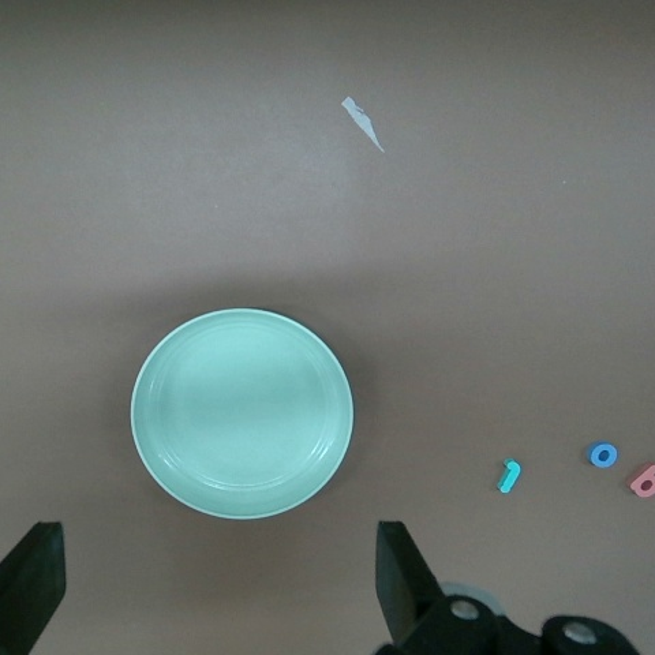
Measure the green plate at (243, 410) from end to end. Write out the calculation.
True size ≈ 19.9 cm
Opposite edges: (131, 413), (352, 413)
Size in the image = 352 - 131 = 221 px
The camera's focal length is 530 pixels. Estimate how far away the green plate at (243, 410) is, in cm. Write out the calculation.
Distance = focal length × true size / size in the image = 530 × 19.9 / 221 = 47.7 cm
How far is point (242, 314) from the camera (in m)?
0.462
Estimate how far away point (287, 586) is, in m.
0.536
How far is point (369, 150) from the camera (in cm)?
45.4
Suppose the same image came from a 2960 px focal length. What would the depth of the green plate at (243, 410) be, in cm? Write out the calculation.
Distance = focal length × true size / size in the image = 2960 × 19.9 / 221 = 266.5 cm
